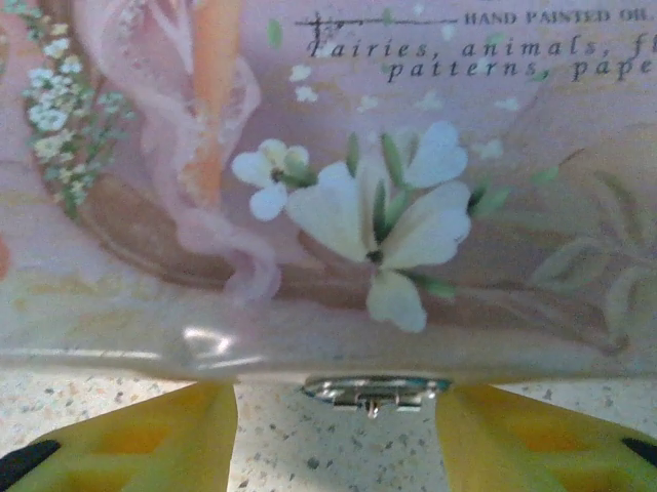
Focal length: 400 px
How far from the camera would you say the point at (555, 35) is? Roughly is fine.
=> ~6 cm
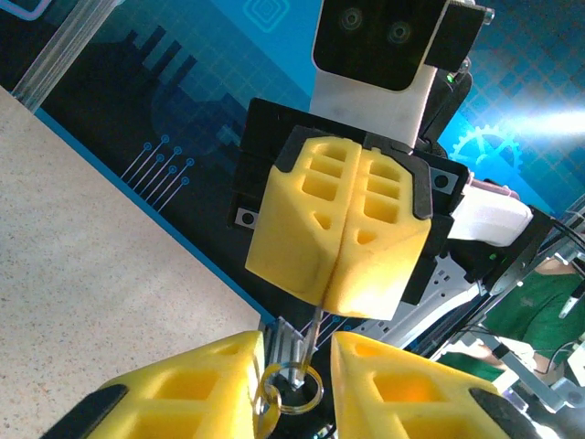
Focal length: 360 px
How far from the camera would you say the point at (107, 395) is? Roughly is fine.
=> ~6 cm
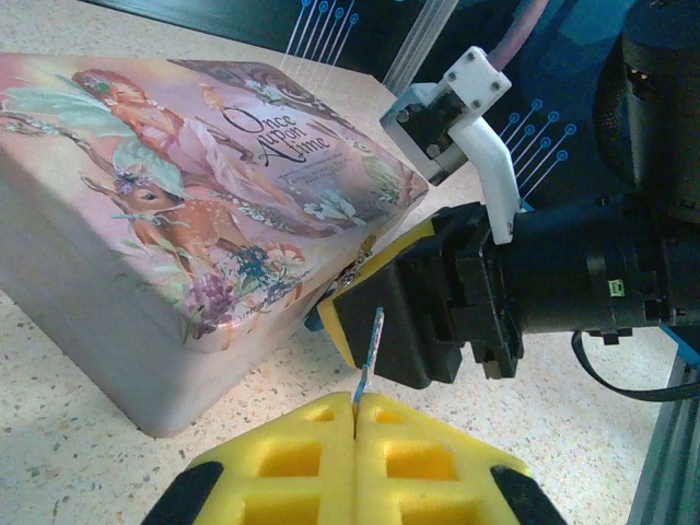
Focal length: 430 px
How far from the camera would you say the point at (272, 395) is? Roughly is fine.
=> ~23 cm
